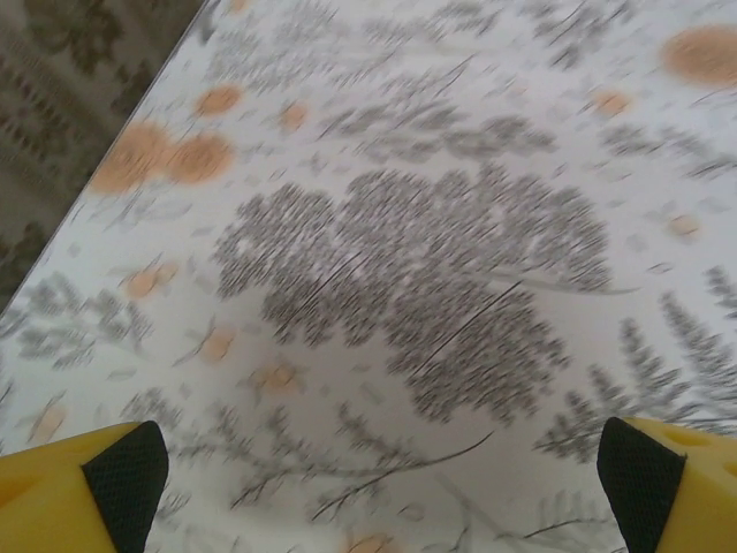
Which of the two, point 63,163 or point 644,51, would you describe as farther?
point 63,163

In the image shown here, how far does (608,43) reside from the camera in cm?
21.3

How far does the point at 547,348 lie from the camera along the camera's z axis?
0.504 feet

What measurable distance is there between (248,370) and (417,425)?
6.5cm

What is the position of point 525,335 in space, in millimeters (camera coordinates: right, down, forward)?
(54, 20, 157)

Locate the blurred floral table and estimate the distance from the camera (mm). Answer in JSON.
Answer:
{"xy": [404, 264], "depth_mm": 176}

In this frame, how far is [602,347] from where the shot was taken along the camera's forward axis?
0.15m

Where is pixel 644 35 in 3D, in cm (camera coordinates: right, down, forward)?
(13.0, -11.6, 21.2)

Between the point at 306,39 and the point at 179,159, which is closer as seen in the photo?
the point at 179,159

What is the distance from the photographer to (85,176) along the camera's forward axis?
11.47 inches

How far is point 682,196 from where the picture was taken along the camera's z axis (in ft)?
0.56

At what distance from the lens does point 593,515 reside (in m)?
0.13

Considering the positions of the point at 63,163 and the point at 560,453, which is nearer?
the point at 560,453

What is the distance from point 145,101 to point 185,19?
15.3 cm

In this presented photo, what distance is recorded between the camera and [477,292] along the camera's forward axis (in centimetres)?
16.6

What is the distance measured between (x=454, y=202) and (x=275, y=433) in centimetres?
11.3

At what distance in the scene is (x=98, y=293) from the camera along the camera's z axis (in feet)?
0.63

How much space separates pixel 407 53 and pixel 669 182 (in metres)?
0.14
